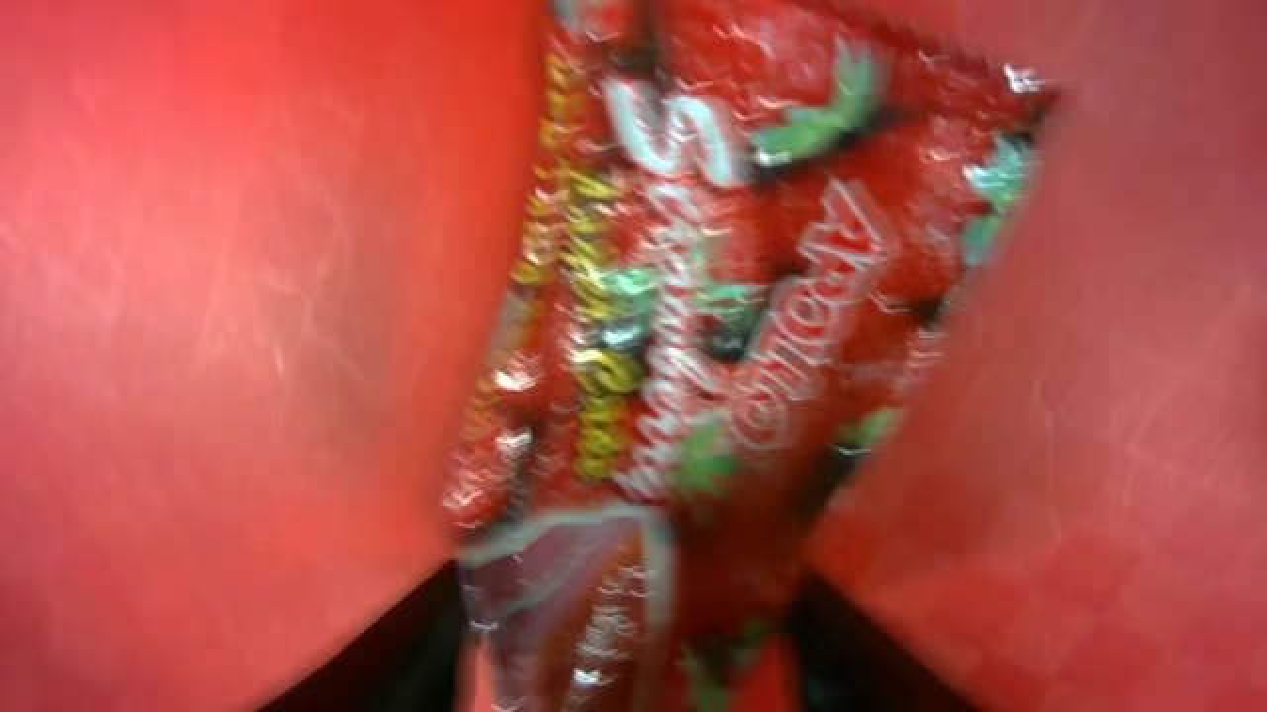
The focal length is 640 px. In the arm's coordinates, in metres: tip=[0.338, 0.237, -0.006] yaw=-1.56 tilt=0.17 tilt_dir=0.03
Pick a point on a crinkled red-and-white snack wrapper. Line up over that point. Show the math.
Crinkled red-and-white snack wrapper: pixel (691, 339)
Going straight down, the gripper lands at: (626, 589)
Error right in the image ≈ 0.008 m
Error up in the image ≈ 0.039 m
Image right, in the arm's axes = (cos(yaw), sin(yaw)) = (cos(-1.56), sin(-1.56)) = (0.011, -1.000)
Image up, in the arm's axes = (-sin(yaw), cos(yaw)) = (1.000, 0.011)
Move = error right × image right + error up × image up = 0.008 × (0.011, -1.000) + 0.039 × (1.000, 0.011) = (0.039, -0.008) m
Target = tip + move = (0.338, 0.237) + (0.039, -0.008) = (0.377, 0.229) m
Distance to move = √(0.039² + (-0.008)²) = 0.040 m
Lined up before moving (within 0.02 m)? 0.040 ≥ 0.02, so no
